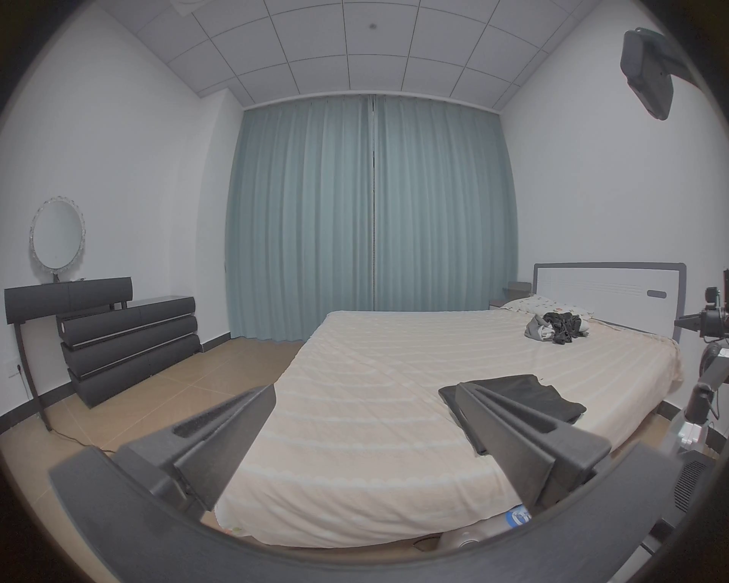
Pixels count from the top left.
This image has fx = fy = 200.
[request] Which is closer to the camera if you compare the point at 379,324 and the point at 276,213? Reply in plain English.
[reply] The point at 379,324, I think.
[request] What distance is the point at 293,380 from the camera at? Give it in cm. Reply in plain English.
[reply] Close to 53 centimeters.
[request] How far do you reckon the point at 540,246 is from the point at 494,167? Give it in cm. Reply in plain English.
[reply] It's about 108 centimeters.
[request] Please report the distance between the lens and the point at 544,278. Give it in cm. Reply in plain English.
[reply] Its depth is about 150 centimeters.
